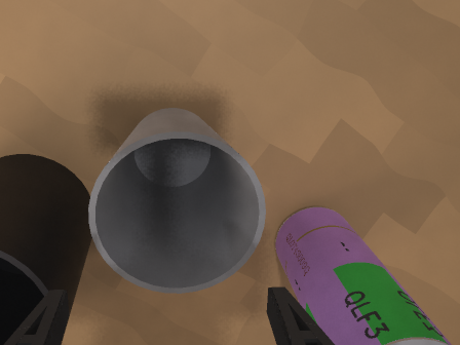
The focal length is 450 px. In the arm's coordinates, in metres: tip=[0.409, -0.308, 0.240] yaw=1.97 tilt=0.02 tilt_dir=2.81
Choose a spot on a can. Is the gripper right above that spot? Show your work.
Can: at (361, 301)
Going straight down, the gripper lands at: (163, 134)
Offset right in the image ≈ 0.093 m
Offset up in the image ≈ -0.055 m
Image right, in the arm's axes = (cos(yaw), sin(yaw)) = (cos(1.97), sin(1.97)) = (-0.389, 0.921)
Image up, in the arm's axes = (-sin(yaw), cos(yaw)) = (-0.921, -0.389)
Move = offset right × image right + offset up × image up = 0.093 × (-0.389, 0.921) + (-0.055) × (-0.921, -0.389) = (0.014, 0.107) m
New position = tip + move = (0.409, -0.308) + (0.014, 0.107) = (0.423, -0.201) m
Distance to move = √(0.014² + 0.107²) = 0.108 m
Lined up (within 0.02 m)? 0.108 ≥ 0.02, so no
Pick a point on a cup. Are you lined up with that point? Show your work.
Cup: at (175, 205)
Going straight down, the gripper lands at: (163, 134)
Offset right in the image ≈ 0.007 m
Offset up in the image ≈ -0.040 m
Image right, in the arm's axes = (cos(yaw), sin(yaw)) = (cos(1.97), sin(1.97)) = (-0.389, 0.921)
Image up, in the arm's axes = (-sin(yaw), cos(yaw)) = (-0.921, -0.389)
Move = offset right × image right + offset up × image up = 0.007 × (-0.389, 0.921) + (-0.040) × (-0.921, -0.389) = (0.034, 0.022) m
New position = tip + move = (0.409, -0.308) + (0.034, 0.022) = (0.443, -0.286) m
Distance to move = √(0.034² + 0.022²) = 0.040 m
Lined up (within 0.02 m)? 0.040 ≥ 0.02, so no
